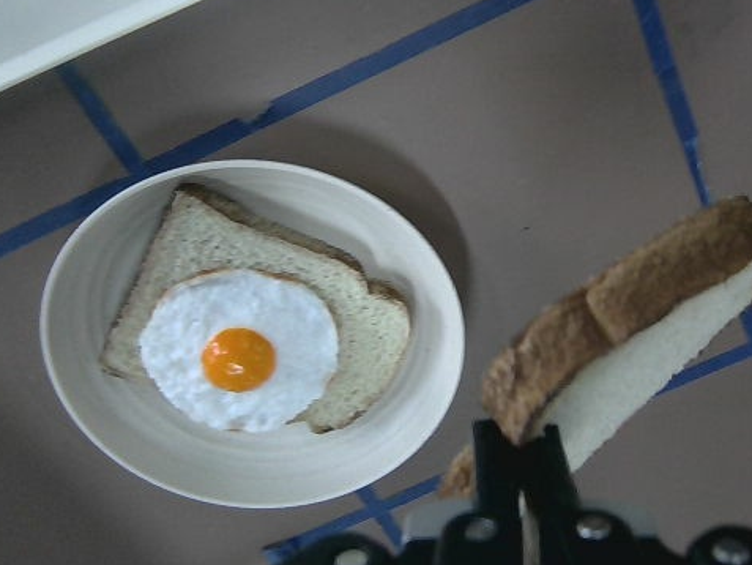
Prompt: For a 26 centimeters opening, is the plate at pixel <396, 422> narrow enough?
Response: Yes

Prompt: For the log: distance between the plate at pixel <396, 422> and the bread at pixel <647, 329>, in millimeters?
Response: That's roughly 275 millimeters.

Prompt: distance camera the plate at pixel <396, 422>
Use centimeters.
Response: Roughly 39.5 centimeters from the viewpoint.

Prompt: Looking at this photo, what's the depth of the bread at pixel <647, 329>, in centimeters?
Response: 14.6 centimeters or so.

